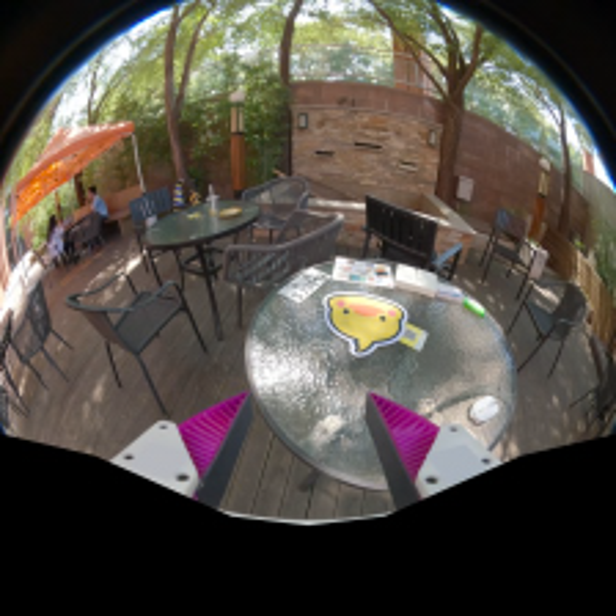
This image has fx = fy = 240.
[request] Work out how far point (215, 279) is from the camera's viewpoint.
[reply] 2.1 metres
[request] From the camera, how far is the yellow mat seen at (369, 323)?
[reply] 0.6 metres
[request] Please compute the straight-line distance between the yellow mat seen at (369, 323) and point (397, 122).
[reply] 4.1 metres
[request] Compute the depth of point (468, 171) in camera coordinates.
[reply] 3.3 metres
[request] What's the distance to point (356, 196) from the camera position?
[reply] 3.5 metres
